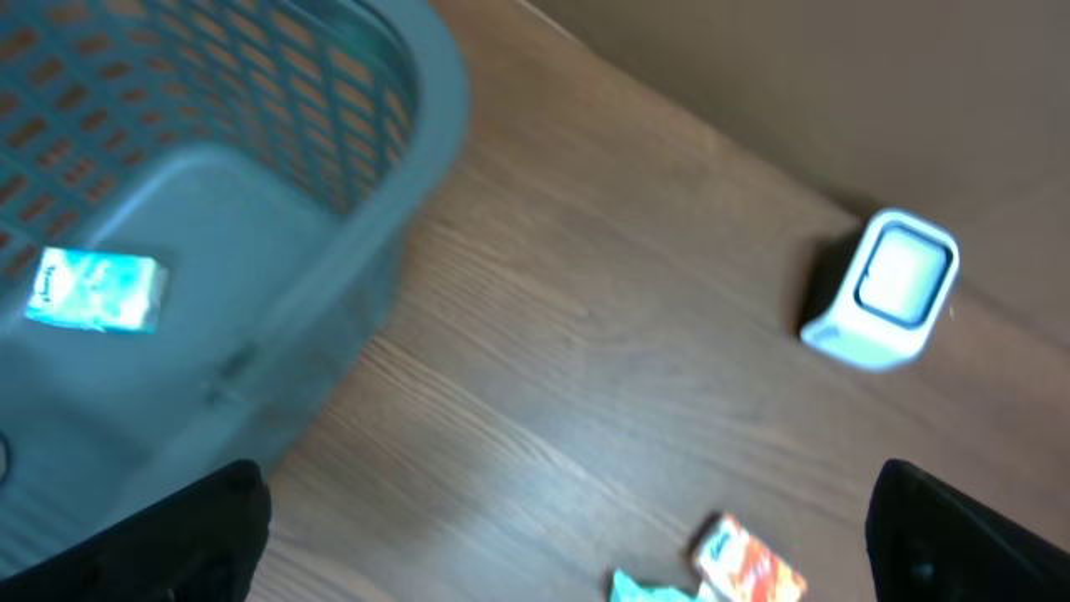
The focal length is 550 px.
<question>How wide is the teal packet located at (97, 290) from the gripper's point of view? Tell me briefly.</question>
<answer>The width of the teal packet located at (97, 290) is 54 millimeters.</answer>
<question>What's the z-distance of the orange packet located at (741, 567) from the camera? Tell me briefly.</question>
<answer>The camera sees the orange packet located at (741, 567) at a depth of 431 millimeters.</answer>
